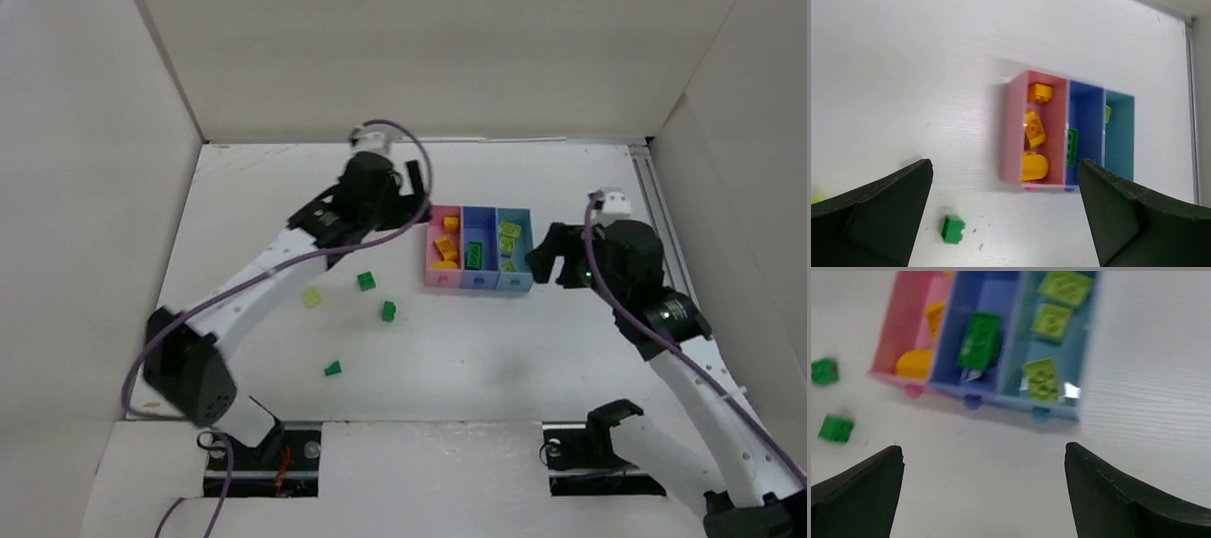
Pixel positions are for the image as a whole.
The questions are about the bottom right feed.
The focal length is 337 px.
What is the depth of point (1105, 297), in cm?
37.0
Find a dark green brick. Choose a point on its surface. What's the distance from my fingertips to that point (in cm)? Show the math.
Where the fingertips would meet: at (983, 451), depth ≈ 14.9 cm
Dark green brick: at (981, 340), depth ≈ 36.9 cm
Forward = object depth - fingertip depth = 36.9 - 14.9 = 22.0 cm
Right of the fingertips ≈ -1.0 cm
Down from the fingertips ≈ -9.3 cm
Distance = sqrt(forward^2 + right^2 + down^2) = sqrt(22.0^2 + (-1.0)^2 + (-9.3)^2) = 23.9 cm
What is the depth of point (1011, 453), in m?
0.37
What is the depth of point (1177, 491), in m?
0.32
